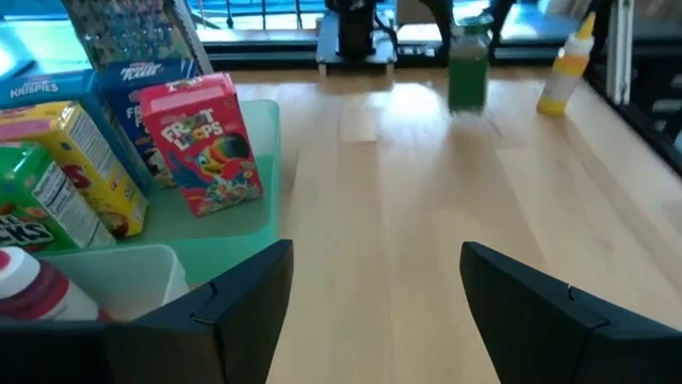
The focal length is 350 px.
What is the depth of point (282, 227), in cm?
33.8
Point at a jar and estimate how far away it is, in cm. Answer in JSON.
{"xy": [470, 44], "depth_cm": 37.9}
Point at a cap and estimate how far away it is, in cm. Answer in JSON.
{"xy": [19, 267], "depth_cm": 20.0}
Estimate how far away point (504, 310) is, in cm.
8.1
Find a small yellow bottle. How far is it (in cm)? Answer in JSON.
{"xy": [569, 67], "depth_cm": 41.8}
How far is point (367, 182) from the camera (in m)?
0.381
